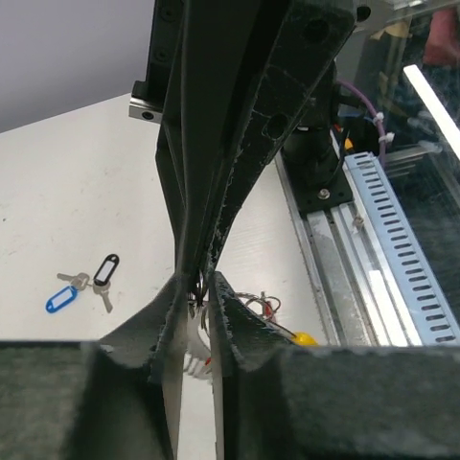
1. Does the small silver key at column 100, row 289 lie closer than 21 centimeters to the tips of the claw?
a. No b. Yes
a
